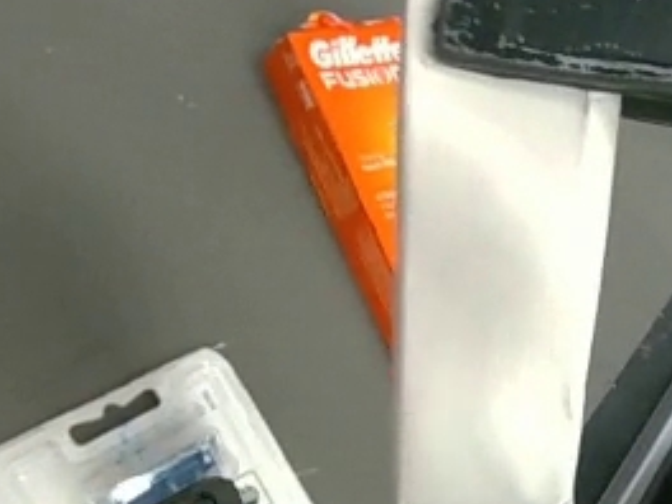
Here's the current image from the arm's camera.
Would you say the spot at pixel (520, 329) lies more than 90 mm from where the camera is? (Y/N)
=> Y.
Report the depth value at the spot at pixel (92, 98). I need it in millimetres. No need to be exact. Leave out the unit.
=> 430
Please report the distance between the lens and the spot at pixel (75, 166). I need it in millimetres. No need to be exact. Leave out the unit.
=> 414
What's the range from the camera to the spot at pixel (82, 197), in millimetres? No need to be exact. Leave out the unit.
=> 410
